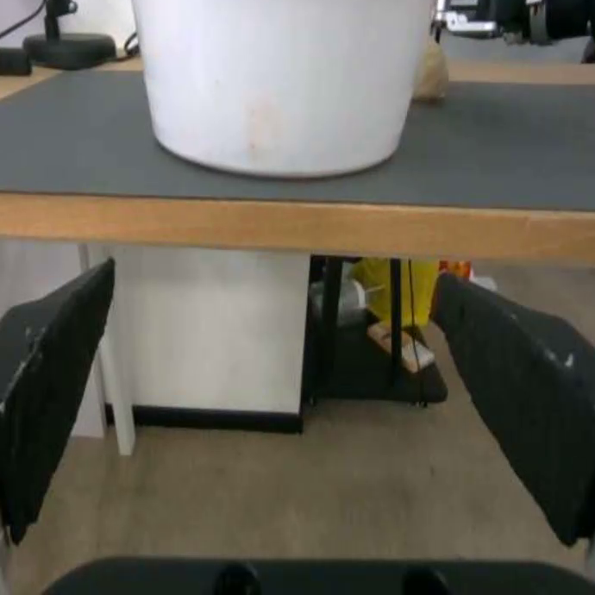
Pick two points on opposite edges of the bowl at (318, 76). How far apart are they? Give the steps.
Actual size ≈ 18.5 cm
Opposite edges: (144, 76), (416, 76)
Apparent size = 416 − 144 = 272 px
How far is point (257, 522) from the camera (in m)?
1.033
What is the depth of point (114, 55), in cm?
72.3
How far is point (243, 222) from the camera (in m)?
0.269
